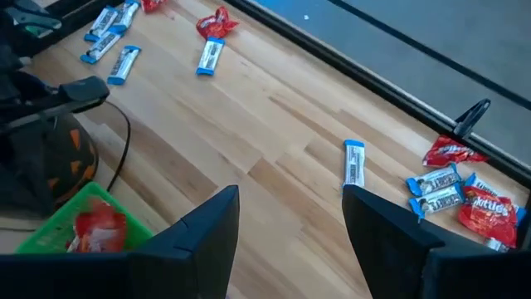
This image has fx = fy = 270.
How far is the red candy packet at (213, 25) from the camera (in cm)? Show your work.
True size ~ 7.0 cm
Edges: (202, 35), (227, 15)
Size in the image = sqrt((227 - 202)**2 + (35 - 15)**2) = 32 px
Depth = focal length * true size / size in the image = 270 * 7.0 / 32 = 59.1 cm
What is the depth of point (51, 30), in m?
0.519
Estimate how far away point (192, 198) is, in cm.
41.0
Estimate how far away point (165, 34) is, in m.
0.552
